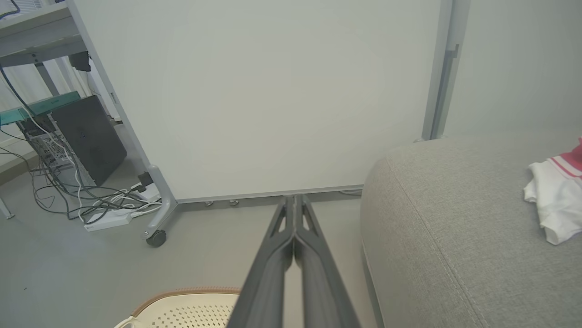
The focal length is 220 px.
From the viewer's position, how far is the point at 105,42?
58.7 centimetres

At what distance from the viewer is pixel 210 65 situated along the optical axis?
61.4cm

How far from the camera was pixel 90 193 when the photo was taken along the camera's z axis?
43.59 inches

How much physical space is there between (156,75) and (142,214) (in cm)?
60.5

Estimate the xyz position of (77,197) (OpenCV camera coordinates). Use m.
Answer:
(-1.091, 0.169, 1.114)

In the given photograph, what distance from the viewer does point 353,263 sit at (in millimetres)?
597

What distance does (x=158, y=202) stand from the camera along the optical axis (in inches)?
39.00

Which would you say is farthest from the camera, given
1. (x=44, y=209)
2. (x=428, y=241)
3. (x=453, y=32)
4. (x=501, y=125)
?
(x=44, y=209)

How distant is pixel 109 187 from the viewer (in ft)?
3.94

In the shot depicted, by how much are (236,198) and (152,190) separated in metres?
0.50

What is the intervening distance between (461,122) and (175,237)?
1.01 m

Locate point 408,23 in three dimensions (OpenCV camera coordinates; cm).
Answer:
(29.9, -35.5, 54.9)

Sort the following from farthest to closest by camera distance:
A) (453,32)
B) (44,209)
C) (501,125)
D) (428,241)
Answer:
(44,209) > (501,125) > (453,32) > (428,241)

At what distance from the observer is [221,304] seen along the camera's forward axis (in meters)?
0.42

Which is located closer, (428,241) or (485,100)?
(428,241)

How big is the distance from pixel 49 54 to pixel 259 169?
1.23 m

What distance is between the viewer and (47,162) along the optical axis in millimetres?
1119

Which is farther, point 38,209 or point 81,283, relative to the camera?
point 38,209

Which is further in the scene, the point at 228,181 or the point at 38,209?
the point at 38,209

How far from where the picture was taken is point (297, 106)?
66.7 cm

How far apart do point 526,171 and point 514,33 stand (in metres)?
0.51

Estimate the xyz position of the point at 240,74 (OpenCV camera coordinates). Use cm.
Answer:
(-13.9, -25.3, 62.4)

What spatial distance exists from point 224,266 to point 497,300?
620mm
